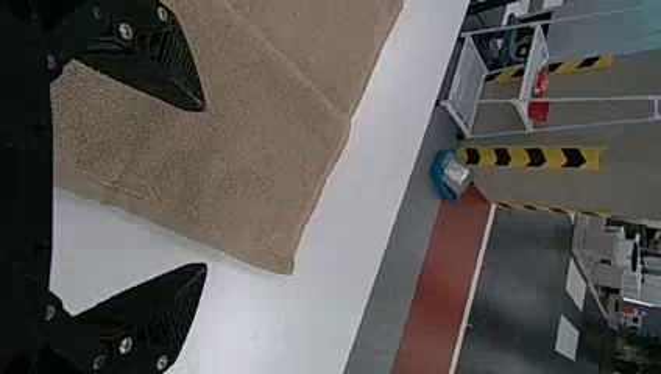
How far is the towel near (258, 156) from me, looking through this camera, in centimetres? Estimated at 31.1 cm.
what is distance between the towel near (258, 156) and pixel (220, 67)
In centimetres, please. Straight line: 8.2 cm.
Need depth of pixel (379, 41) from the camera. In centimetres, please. I'd say 42.8 cm.
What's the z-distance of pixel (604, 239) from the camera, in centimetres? It's 584.0 cm away.
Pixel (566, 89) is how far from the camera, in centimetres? About 204.0 cm from the camera.
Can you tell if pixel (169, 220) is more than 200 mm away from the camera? Yes
